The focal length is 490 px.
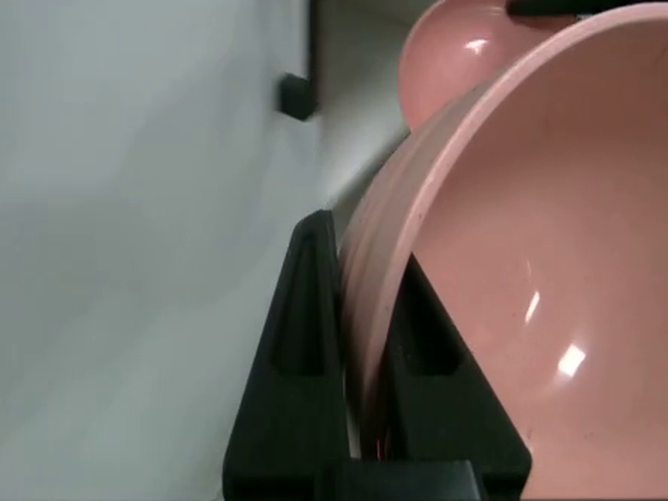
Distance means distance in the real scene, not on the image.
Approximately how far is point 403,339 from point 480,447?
2.5 cm

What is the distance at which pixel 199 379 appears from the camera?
37.5cm

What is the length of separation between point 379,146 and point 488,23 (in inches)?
5.15

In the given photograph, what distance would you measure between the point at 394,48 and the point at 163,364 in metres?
0.288

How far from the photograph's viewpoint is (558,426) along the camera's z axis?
0.162 meters

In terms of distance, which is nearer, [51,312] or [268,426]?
[268,426]

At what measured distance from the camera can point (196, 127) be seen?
235 mm

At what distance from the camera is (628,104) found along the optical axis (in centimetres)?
13.0

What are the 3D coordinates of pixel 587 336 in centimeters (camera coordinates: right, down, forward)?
(8.6, 2.9, 16.9)

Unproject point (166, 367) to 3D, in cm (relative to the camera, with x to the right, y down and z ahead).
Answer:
(-11.4, 8.0, 32.5)

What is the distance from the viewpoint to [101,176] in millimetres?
202

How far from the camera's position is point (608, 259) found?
16.4 centimetres

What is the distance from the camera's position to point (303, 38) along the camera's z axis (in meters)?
0.277

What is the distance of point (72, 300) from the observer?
0.223 m

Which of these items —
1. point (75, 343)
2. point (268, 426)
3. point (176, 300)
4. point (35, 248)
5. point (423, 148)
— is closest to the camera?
point (268, 426)

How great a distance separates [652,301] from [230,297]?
10.25 inches

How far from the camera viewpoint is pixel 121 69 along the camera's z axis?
18.5 centimetres

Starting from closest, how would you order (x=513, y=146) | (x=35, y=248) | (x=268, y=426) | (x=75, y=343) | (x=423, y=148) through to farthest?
1. (x=268, y=426)
2. (x=423, y=148)
3. (x=513, y=146)
4. (x=35, y=248)
5. (x=75, y=343)

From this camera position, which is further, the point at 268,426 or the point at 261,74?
the point at 261,74

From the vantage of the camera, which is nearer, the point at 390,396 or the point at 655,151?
the point at 390,396

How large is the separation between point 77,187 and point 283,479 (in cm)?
17.3

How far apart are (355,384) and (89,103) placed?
157 millimetres

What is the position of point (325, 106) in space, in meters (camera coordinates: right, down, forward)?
(-0.006, -0.098, 0.335)
